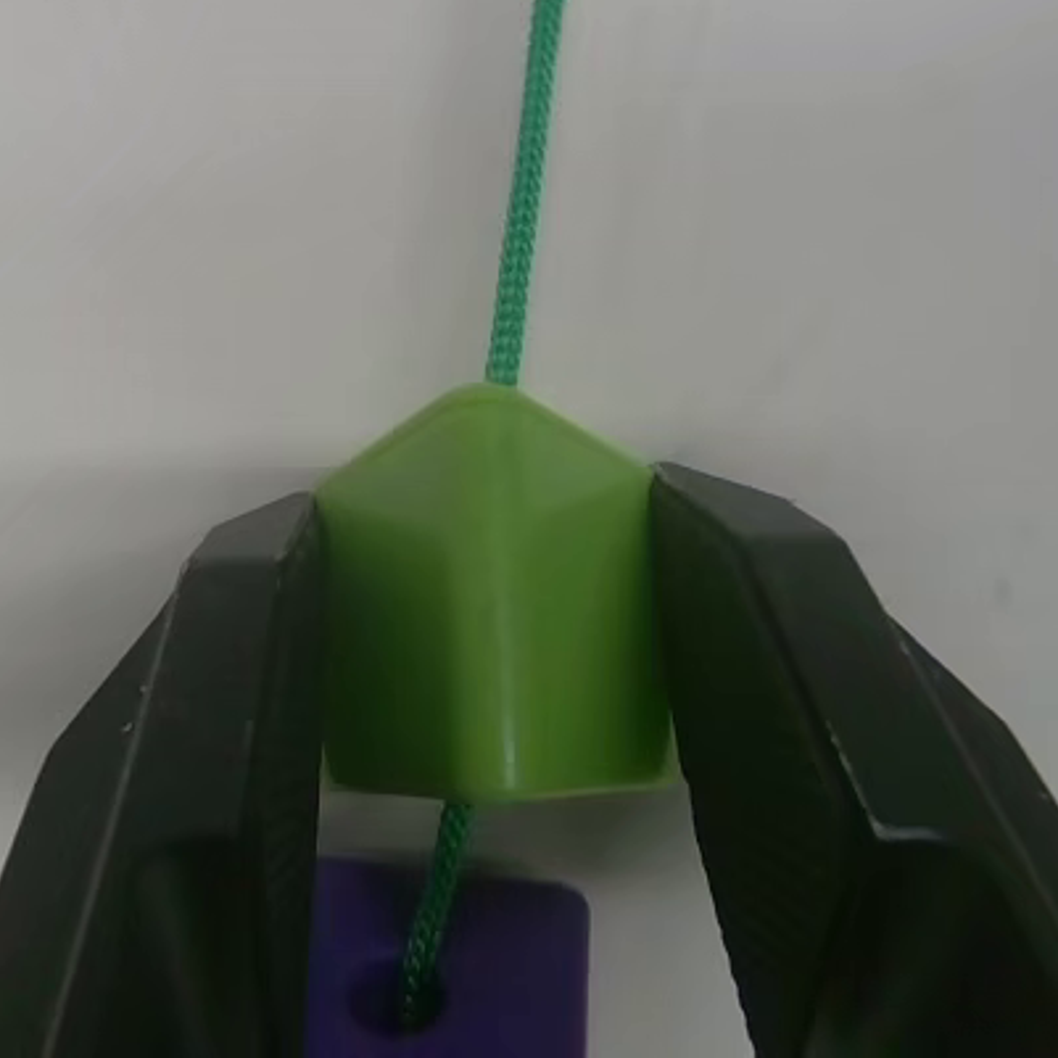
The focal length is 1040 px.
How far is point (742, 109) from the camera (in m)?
0.106
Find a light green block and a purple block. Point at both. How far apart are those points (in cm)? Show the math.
Light green block: at (486, 597), depth ≈ 8.2 cm
Purple block: at (460, 966), depth ≈ 8.9 cm
Difference across the image ≈ 3.3 cm
Depth difference = 8.9 - 8.2 = 0.7 cm
Distance = √(difference across the image² + depth difference²) = √(3.3² + 0.7²) = 3.4 cm
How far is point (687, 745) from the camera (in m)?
0.083
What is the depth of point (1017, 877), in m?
0.058
